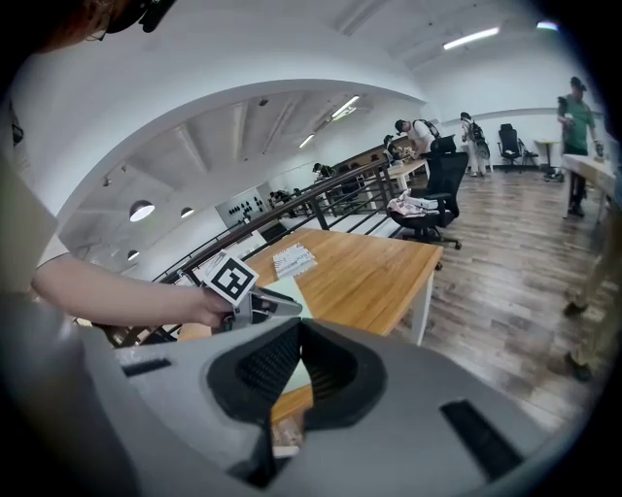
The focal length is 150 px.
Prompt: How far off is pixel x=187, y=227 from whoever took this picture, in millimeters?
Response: Maybe 5343 millimeters.

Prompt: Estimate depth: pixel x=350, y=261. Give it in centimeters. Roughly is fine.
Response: Its depth is about 52 centimeters.

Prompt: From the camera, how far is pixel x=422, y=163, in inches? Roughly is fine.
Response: 76 inches, roughly.

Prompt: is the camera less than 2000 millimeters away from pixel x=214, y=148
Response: Nope

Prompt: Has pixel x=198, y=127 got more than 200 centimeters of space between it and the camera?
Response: Yep

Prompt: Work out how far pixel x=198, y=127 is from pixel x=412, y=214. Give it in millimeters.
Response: I get 4827 millimeters.

